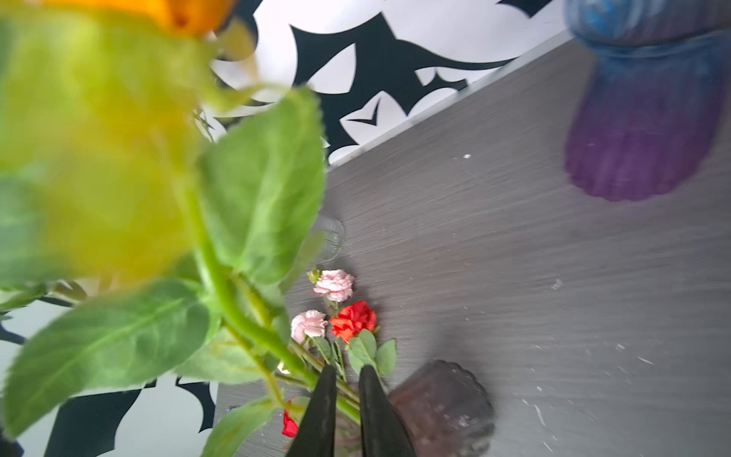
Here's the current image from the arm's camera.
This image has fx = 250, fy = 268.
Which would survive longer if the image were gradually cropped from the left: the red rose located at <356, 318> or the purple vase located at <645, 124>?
the purple vase

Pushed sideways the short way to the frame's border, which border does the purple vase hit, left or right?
right

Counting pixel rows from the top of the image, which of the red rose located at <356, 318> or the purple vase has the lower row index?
the purple vase

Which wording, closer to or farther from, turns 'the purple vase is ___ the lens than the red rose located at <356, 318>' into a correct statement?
closer to

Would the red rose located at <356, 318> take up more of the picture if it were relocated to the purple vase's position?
yes

